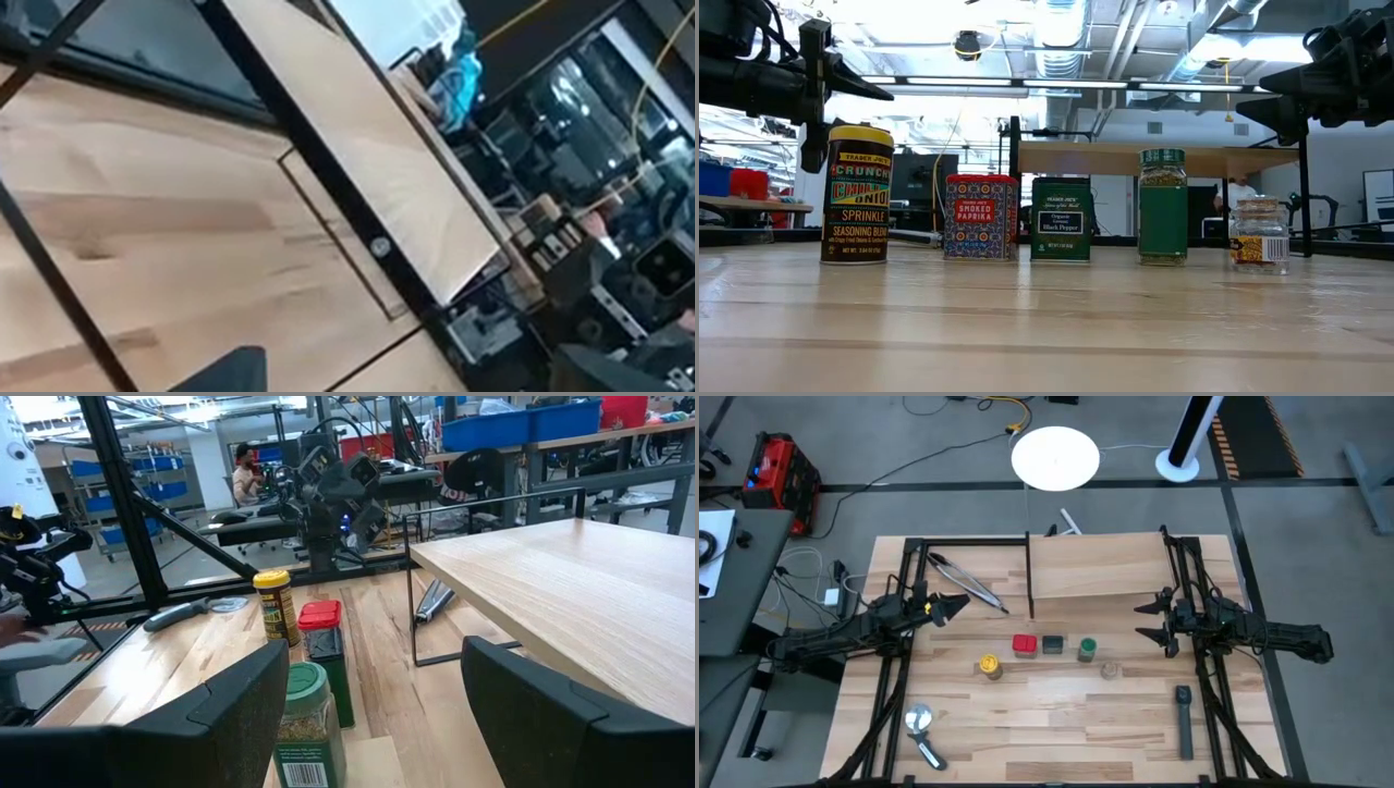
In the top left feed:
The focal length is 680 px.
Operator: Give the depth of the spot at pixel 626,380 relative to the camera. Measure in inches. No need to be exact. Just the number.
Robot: 3
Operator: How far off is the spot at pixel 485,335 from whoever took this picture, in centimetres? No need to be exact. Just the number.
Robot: 81
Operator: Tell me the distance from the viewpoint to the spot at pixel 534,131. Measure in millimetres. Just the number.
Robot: 4318
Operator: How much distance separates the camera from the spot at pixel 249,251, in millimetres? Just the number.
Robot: 520
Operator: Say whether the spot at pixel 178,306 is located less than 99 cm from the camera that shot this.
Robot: yes
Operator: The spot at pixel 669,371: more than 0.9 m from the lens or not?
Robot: no
